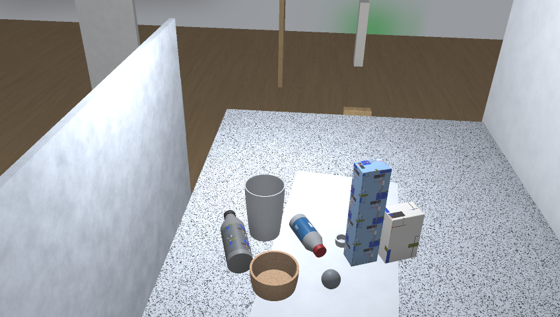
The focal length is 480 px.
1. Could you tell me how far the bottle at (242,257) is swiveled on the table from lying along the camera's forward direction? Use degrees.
Approx. 14 deg.
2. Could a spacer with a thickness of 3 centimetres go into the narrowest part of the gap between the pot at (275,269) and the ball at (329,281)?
Yes.
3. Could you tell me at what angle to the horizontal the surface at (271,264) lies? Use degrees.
Approx. 82 deg.
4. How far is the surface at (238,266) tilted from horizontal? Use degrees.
Approx. 90 deg.
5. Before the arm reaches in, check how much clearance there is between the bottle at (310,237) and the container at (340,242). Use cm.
Approx. 4 centimetres.
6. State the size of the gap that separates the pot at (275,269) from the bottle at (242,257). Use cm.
Approx. 1 centimetre.
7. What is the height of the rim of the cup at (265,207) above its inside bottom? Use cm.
Approx. 14 centimetres.
